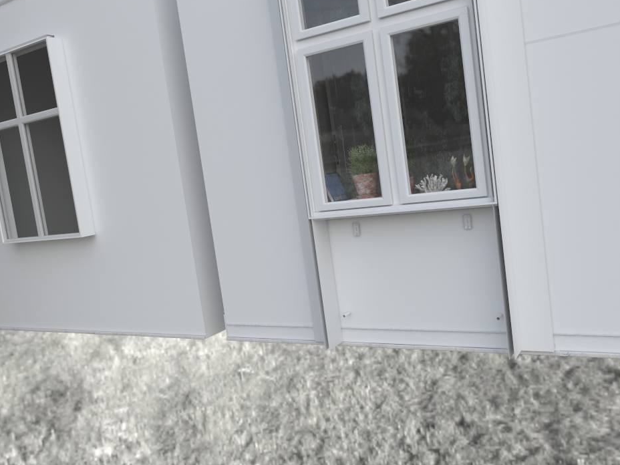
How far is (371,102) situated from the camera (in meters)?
3.16

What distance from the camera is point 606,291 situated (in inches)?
112

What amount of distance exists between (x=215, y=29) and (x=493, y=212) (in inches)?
82.3

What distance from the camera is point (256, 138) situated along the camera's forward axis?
3.76 m

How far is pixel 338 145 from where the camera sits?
3333mm

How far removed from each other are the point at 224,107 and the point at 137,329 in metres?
1.91

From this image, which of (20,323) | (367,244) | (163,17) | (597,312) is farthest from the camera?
(20,323)

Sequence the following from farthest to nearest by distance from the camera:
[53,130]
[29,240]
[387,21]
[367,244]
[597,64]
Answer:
[53,130] > [29,240] > [367,244] > [387,21] > [597,64]

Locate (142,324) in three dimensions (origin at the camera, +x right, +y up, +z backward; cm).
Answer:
(-129, -71, -459)

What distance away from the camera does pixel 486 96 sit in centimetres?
283

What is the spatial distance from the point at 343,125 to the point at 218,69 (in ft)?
3.42

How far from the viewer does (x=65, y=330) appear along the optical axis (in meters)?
5.08

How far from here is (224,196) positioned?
396cm

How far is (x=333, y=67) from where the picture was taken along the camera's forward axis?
327 cm

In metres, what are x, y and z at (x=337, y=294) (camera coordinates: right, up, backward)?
(0.17, -0.38, -3.63)

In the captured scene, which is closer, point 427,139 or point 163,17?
point 427,139

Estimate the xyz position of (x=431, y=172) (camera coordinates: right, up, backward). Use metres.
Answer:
(0.64, 0.31, -3.08)

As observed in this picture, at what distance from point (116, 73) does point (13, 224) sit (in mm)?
1867

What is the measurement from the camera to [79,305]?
16.2ft

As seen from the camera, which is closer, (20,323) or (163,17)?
(163,17)

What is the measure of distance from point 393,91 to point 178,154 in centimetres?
172

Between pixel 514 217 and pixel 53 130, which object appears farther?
pixel 53 130

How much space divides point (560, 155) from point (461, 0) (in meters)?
0.89
